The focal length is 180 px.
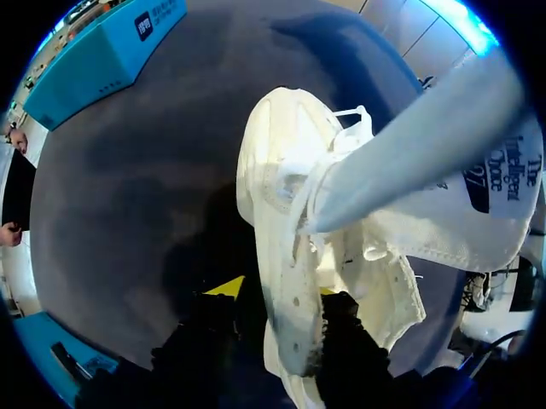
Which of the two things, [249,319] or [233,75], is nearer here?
[249,319]

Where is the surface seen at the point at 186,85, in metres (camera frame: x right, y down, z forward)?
(-0.111, -0.161, 0.176)

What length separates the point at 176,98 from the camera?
171 mm

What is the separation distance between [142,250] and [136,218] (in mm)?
33

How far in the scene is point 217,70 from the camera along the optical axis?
0.18 metres

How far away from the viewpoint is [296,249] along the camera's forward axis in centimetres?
7.1

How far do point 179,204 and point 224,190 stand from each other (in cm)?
4.6

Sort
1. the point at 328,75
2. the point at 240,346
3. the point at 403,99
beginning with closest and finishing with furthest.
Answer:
1. the point at 240,346
2. the point at 328,75
3. the point at 403,99

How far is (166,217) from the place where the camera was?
0.497ft

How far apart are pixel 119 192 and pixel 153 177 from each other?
0.164 ft

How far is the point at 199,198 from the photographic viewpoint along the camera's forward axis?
159 millimetres

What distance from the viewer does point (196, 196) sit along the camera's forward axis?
158 mm

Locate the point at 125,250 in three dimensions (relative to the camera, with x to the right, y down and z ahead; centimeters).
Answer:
(-15.2, 4.3, 13.9)

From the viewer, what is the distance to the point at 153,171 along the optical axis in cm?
15.5

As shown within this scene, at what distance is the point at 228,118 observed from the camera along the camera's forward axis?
0.17 metres

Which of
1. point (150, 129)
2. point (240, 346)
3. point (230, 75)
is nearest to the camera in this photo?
point (240, 346)

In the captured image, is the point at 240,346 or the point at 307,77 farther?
the point at 307,77

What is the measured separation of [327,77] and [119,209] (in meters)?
0.32

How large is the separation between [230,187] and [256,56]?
211 millimetres

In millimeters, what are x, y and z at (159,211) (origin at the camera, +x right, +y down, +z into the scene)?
(-109, 3, 151)

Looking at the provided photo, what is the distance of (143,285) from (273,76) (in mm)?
292

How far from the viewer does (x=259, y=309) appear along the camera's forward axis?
0.464 feet

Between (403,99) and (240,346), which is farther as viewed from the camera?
(403,99)
